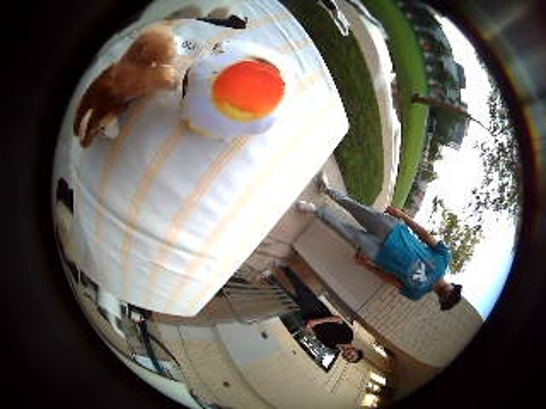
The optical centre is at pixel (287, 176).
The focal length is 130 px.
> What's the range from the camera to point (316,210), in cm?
142.7 centimetres
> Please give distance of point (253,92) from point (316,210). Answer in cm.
143.5 centimetres
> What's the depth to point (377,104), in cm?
152.9 centimetres
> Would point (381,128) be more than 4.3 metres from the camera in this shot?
nope
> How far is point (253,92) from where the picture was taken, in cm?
8.6 centimetres
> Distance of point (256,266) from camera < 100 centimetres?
nope
